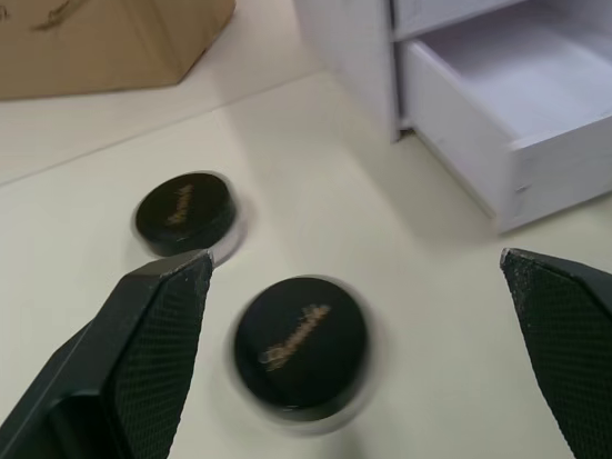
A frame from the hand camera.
Of the pair the spot at pixel (348, 283) and the spot at pixel (63, 43), the one farther out is the spot at pixel (63, 43).
Of the pair the spot at pixel (82, 77) and the spot at pixel (567, 77), the one farther out is the spot at pixel (82, 77).
Of the pair the spot at pixel (370, 80) and the spot at pixel (149, 105), the one farther out is the spot at pixel (149, 105).
The distance of the spot at pixel (348, 283) from the spot at pixel (63, 43) is about 32.0 cm.
The z-distance from the camera to the spot at pixel (197, 102) is 34.4 cm.
The Euclidean distance from the spot at pixel (82, 77) to the spot at pixel (370, 80) measures 26.6 cm.
